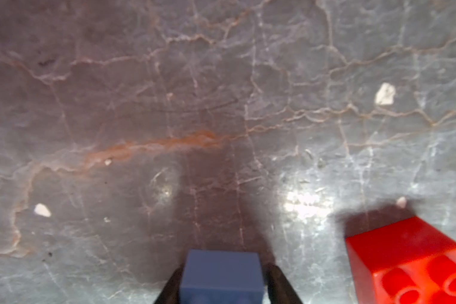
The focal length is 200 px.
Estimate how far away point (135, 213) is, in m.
0.087
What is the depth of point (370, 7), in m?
0.065
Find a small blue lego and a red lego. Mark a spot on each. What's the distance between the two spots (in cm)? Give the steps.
Small blue lego: pixel (222, 292), depth ≈ 7.2 cm
Red lego: pixel (408, 280), depth ≈ 7.1 cm
Difference in the image plane ≈ 6.6 cm
Depth difference = 7.2 − 7.1 = 0.1 cm
Distance = √(difference in the image plane² + depth difference²) = √(6.6² + 0.1²) = 6.6 cm
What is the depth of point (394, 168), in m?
0.081
